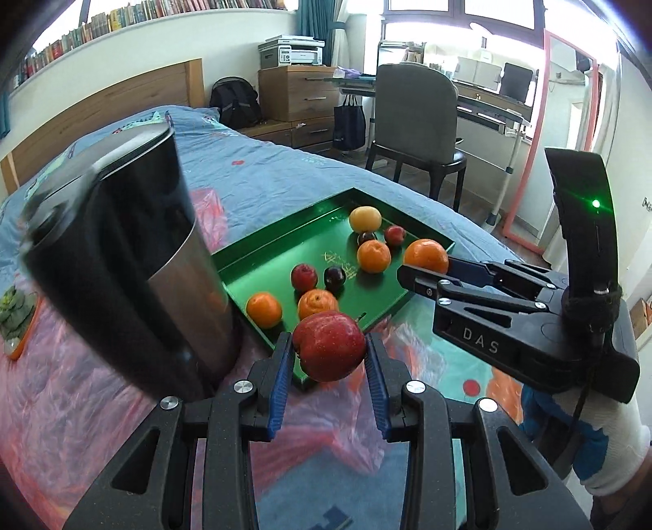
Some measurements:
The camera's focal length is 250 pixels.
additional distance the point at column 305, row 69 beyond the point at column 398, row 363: 1.172 meters
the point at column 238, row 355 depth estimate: 0.258 meters
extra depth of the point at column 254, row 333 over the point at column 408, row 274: 0.098 meters
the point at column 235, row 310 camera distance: 0.275 meters
